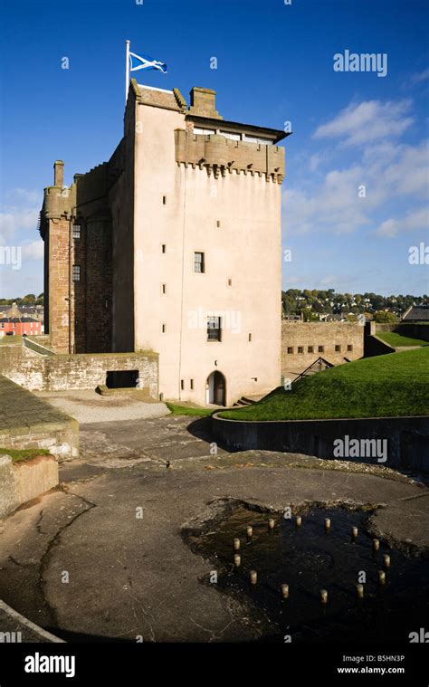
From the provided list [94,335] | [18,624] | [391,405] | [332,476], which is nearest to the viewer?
[18,624]

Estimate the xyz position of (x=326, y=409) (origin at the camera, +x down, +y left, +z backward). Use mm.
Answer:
(2381, -4028, -18156)

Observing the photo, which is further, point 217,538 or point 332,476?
point 332,476

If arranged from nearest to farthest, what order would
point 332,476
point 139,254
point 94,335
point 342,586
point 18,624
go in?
point 18,624 < point 342,586 < point 332,476 < point 139,254 < point 94,335

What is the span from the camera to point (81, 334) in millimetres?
39531

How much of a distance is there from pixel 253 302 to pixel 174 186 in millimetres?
9723

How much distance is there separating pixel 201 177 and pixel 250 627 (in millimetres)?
31185

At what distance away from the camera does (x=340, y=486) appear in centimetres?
1216

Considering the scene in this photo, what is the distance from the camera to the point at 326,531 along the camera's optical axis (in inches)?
377

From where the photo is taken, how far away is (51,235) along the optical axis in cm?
3872

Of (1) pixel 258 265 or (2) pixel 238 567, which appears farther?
(1) pixel 258 265

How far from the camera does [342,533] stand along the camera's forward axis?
952 cm

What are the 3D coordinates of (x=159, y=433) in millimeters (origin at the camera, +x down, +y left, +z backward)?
(3798, 2321, -21359)

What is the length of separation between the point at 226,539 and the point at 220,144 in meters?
29.9

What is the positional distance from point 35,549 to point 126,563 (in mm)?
1722

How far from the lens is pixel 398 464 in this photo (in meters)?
14.7

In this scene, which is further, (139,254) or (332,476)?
(139,254)

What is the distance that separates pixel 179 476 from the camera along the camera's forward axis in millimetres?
12852

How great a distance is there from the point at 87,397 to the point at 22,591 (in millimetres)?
19640

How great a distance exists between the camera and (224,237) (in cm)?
3491

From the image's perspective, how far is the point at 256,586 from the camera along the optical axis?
7551mm

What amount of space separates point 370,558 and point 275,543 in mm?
1635

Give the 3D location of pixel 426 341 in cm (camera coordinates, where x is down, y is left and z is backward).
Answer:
(-15, -1805, -4284)
